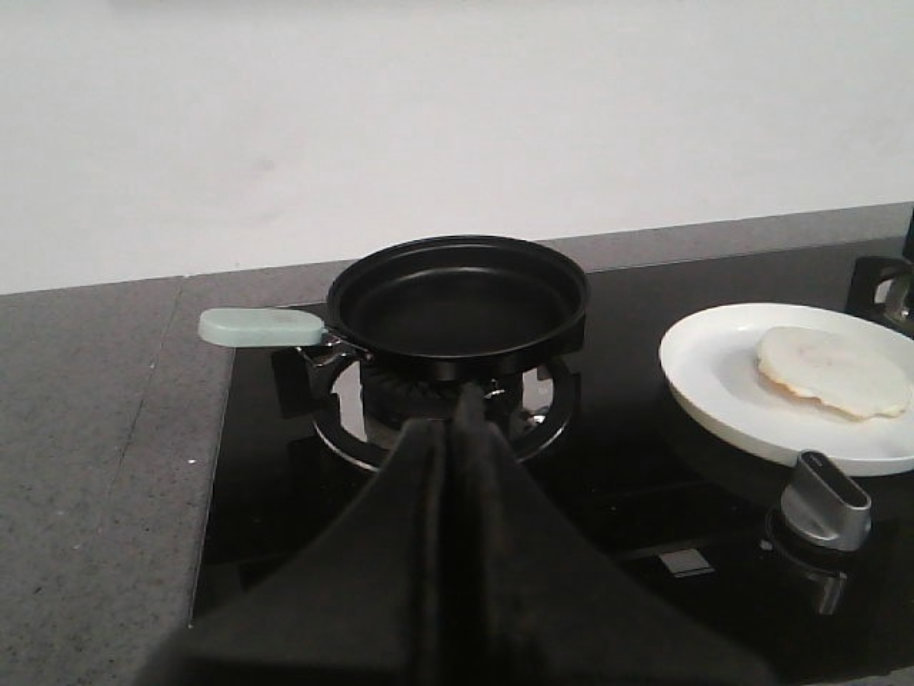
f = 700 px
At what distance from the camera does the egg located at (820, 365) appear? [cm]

It's about 49.1 cm away.

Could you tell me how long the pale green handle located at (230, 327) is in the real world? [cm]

Maybe 6.6 cm.

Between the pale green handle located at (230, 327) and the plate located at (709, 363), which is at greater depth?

The more distant is the plate.

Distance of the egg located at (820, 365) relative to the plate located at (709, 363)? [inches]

Straight line: 2.9 in.

